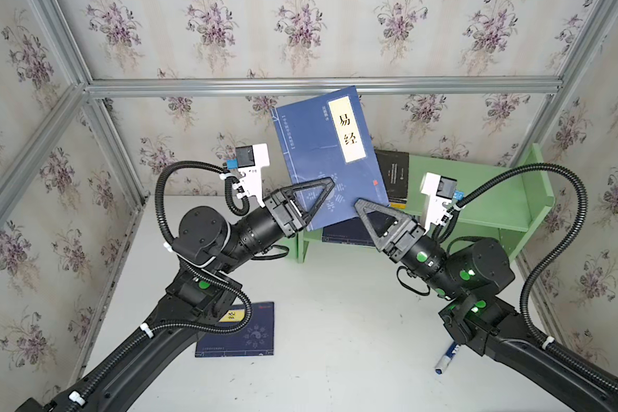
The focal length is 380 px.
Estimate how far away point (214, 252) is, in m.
0.483
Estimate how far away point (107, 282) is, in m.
1.082
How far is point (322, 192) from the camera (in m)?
0.563
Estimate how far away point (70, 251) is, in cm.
93.1
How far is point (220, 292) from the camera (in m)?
0.518
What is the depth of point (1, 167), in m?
0.726
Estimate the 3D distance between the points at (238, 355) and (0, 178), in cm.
59.3
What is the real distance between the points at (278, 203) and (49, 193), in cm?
64.0
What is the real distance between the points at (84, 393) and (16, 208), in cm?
47.4
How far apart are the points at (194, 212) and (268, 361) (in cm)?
52.4
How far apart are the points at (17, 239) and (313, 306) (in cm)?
65.6
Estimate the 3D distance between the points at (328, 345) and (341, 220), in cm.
43.9
